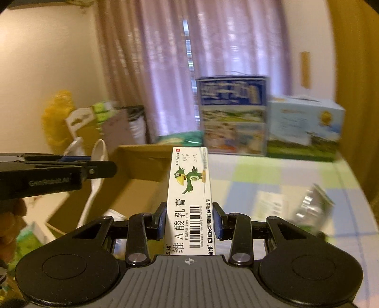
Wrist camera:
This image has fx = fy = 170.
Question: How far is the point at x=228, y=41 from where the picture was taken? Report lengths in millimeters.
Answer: It's about 1160 mm away.

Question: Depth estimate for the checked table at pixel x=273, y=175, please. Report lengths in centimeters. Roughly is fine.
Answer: 50 cm, roughly.

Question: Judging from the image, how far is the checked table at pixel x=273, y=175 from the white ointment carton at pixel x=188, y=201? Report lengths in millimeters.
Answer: ~444 mm

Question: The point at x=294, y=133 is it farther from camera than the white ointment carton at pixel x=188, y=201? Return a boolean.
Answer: true

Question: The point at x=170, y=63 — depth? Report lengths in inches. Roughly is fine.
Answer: I'd say 55 in.

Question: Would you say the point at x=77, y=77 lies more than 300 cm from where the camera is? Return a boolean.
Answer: false

